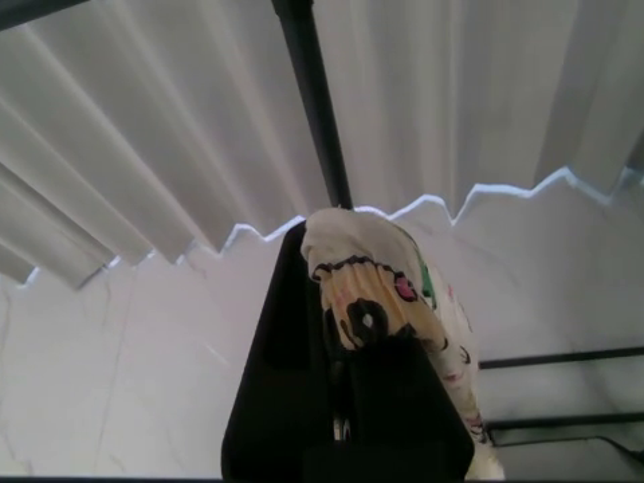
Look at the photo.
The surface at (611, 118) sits 112.1 centimetres from the camera.
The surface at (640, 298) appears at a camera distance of 114.4 centimetres.
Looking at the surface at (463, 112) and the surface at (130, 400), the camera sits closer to the surface at (463, 112).
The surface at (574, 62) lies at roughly 98.3 centimetres from the camera.
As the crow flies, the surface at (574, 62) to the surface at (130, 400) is 143.6 centimetres.
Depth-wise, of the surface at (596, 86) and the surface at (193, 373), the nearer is the surface at (596, 86).
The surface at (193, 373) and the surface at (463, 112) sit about 102.7 centimetres from each other.
